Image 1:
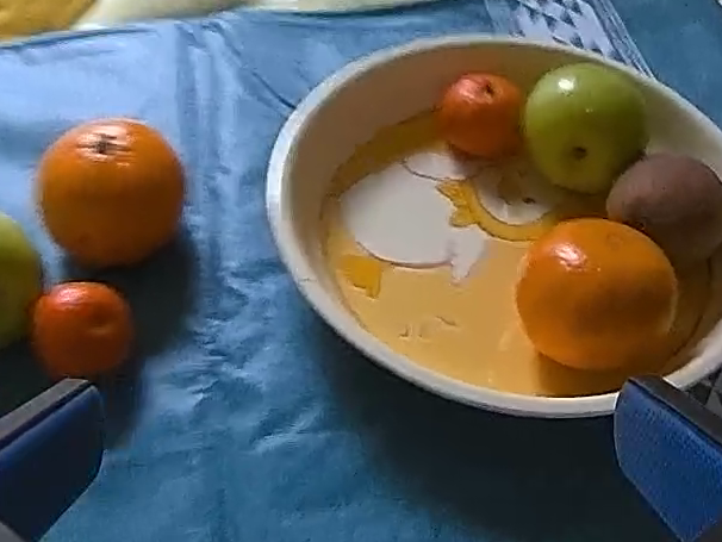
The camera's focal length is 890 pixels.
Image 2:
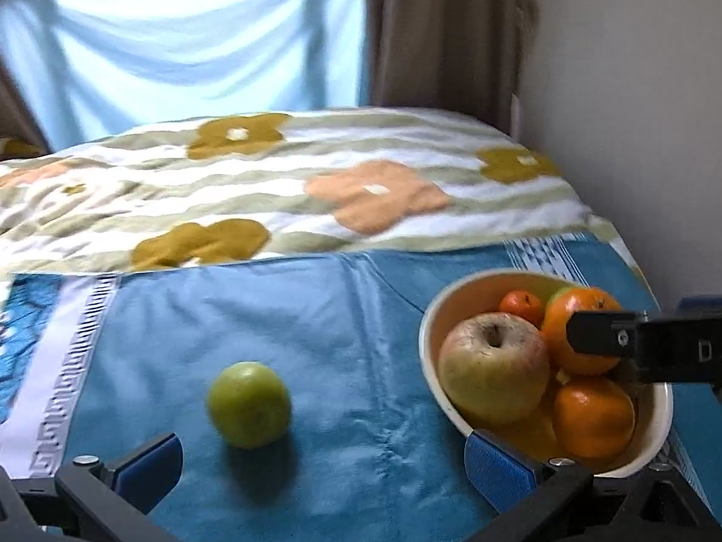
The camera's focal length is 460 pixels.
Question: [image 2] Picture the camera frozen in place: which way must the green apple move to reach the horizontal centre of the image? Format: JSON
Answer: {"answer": "right"}

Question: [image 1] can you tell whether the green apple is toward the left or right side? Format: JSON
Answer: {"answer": "right"}

